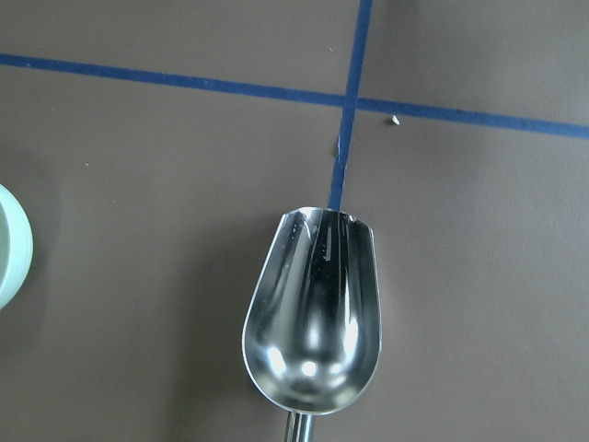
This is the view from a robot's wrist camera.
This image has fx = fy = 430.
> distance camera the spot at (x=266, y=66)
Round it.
36 centimeters.
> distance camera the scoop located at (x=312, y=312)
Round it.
31 centimeters.
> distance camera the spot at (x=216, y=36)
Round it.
36 centimeters.
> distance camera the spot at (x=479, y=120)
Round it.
34 centimeters.
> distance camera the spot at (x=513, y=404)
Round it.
32 centimeters.
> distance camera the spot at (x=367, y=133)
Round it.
34 centimeters.
